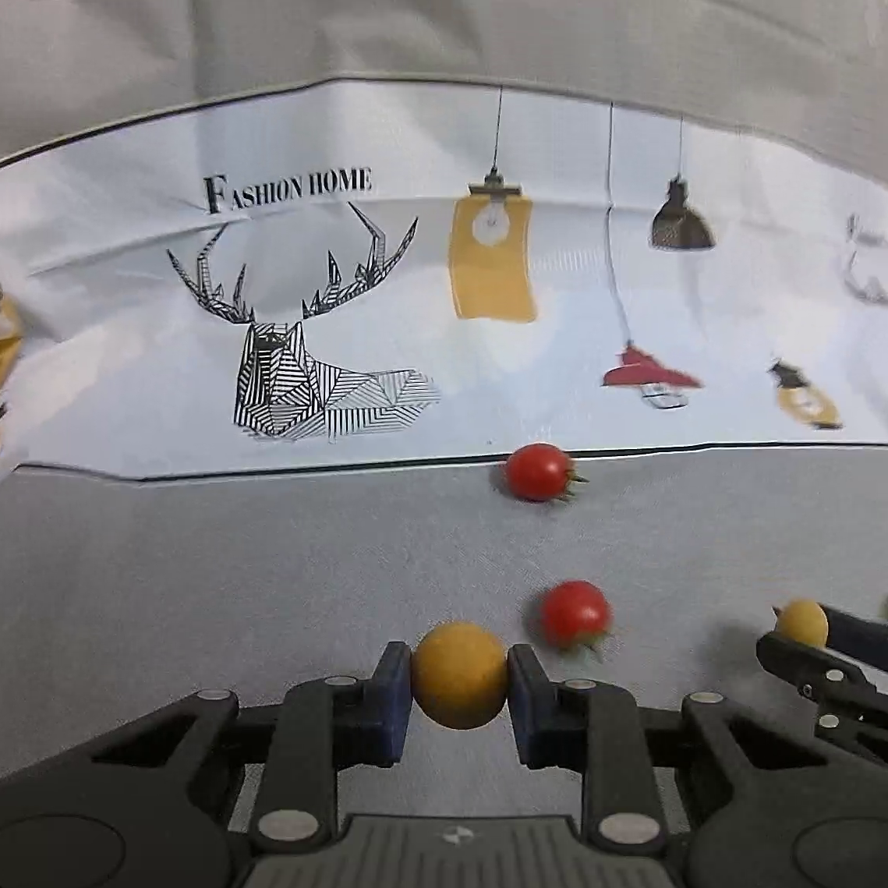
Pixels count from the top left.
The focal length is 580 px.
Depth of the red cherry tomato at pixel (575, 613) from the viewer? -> 24.4 cm
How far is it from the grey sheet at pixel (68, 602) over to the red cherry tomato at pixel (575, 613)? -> 23.7 cm
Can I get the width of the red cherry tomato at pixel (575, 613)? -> 3.2 cm
